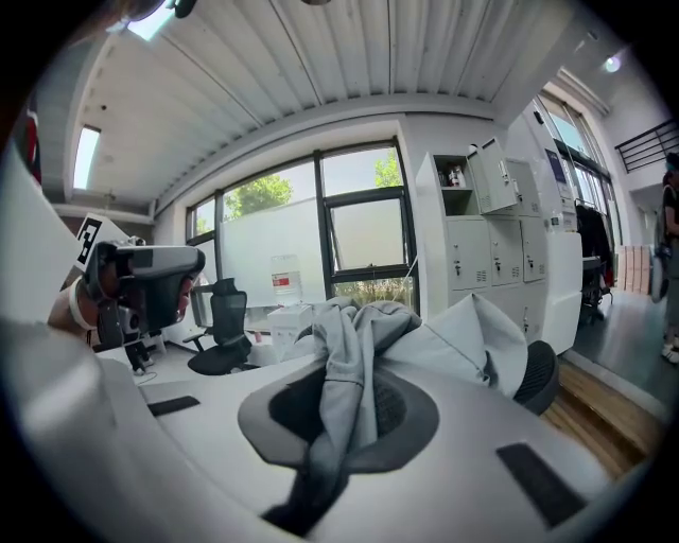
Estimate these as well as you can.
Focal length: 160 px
Find the distance between the surface at (465,197) and the camera.
A) 0.96 metres
B) 0.46 metres
C) 2.00 metres
D) 4.16 metres
A)

Can you tell if the surface at (452,177) is more than 2 metres away from the camera?
A) No
B) Yes
A)

Who is nearer to the camera, the surface at (472,197) or the surface at (404,130)?
A) the surface at (472,197)
B) the surface at (404,130)
A)

How far does the surface at (301,277) lie from the point of view of this shot?
A) 13.09 metres
B) 6.95 metres
C) 1.96 metres
D) 3.69 metres
C)

Can you estimate how far the surface at (244,311) is from the surface at (472,197)?
A) 9.44 metres
B) 2.30 metres
C) 4.67 metres
B)

For the log: distance between the surface at (320,192) and the surface at (452,177)?
A) 3.04 metres
B) 1.38 metres
B)

I want to know how far the surface at (244,311) is from the camera.
A) 1.59 metres
B) 0.80 metres
C) 0.41 metres
D) 3.14 metres
A)

